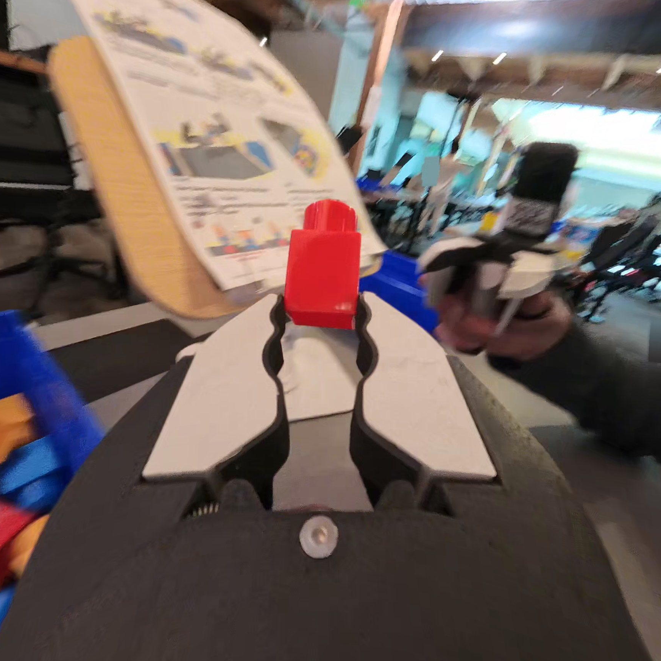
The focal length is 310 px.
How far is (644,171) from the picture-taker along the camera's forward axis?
4901 millimetres

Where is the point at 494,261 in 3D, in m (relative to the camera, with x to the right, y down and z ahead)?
(0.155, -0.066, 0.294)

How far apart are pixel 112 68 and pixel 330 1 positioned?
6.129 metres

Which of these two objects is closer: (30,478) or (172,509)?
(172,509)

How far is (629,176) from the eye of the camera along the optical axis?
16.323 feet

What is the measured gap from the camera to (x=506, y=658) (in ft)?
0.131

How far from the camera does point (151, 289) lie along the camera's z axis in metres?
0.209

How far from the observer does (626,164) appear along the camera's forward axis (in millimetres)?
4956

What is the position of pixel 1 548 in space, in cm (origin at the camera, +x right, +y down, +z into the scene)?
(-20.8, 13.7, 19.1)

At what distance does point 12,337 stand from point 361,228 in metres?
0.400

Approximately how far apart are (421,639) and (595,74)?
7582 millimetres

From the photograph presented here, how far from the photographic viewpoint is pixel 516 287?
0.209 metres

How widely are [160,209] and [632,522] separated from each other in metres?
0.570

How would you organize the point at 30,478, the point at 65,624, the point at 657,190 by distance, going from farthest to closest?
the point at 657,190
the point at 30,478
the point at 65,624

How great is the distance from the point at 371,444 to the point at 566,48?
496.8 centimetres

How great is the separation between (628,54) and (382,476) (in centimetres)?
494.0

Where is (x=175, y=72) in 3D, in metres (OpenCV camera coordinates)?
(-0.142, -0.237, 0.272)

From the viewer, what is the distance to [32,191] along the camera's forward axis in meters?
1.376

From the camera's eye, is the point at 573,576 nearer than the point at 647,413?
Yes

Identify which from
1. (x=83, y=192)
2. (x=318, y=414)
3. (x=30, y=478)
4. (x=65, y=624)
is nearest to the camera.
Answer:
(x=65, y=624)

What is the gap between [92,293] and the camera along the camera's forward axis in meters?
1.816

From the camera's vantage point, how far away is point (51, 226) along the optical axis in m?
1.496

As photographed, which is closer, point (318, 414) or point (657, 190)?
point (318, 414)
